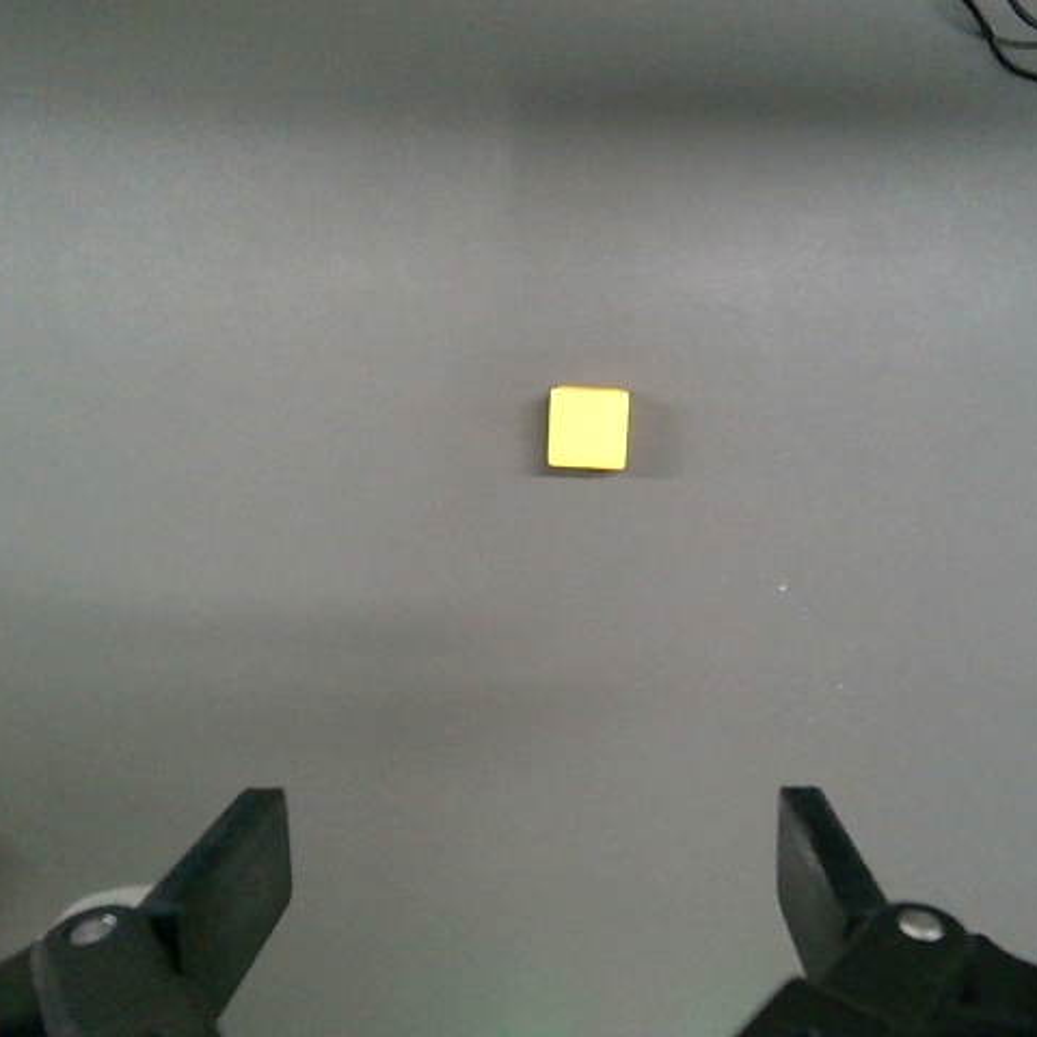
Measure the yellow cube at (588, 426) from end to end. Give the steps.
Real size ≈ 5.1 cm
Endpoints: (586, 467), (590, 387)
Size in the image = sqrt((590 - 586)^2 + (467 - 387)^2) = 80 px
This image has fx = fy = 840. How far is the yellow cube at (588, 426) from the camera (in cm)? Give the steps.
Distance from the camera = focal length * real size / size in the image = 840 * 5.1 / 80 = 53.5 cm
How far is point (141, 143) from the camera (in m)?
0.570
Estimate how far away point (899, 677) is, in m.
0.613
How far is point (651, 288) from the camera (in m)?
0.573
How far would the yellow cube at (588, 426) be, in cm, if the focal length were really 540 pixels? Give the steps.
Distance from the camera = focal length * real size / size in the image = 540 * 5.1 / 80 = 34.4 cm
